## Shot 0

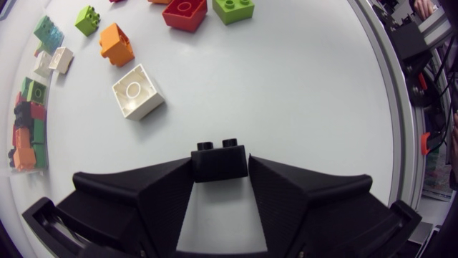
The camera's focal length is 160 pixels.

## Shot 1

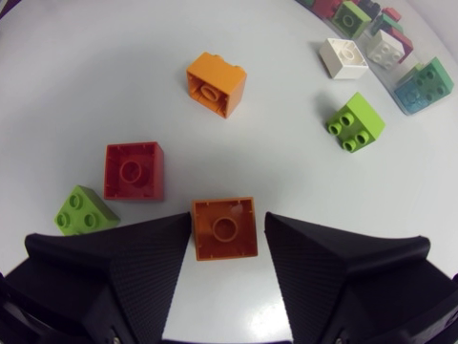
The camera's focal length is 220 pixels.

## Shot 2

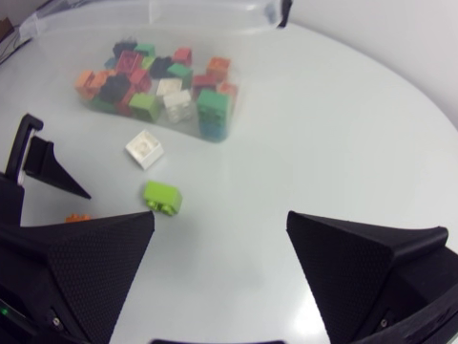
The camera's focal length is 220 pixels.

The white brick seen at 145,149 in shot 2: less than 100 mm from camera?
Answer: no
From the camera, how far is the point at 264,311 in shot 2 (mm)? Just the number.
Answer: 184
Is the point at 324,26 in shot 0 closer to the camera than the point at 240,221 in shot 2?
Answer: yes
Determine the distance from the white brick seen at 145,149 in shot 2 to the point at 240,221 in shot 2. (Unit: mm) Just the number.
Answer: 132
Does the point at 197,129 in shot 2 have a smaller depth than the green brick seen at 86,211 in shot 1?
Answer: no
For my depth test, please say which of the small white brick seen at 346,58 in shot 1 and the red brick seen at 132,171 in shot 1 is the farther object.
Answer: small white brick
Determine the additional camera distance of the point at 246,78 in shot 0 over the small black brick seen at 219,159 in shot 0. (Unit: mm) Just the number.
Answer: 32
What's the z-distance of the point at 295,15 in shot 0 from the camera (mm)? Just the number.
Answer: 148
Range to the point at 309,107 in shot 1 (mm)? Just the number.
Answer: 152
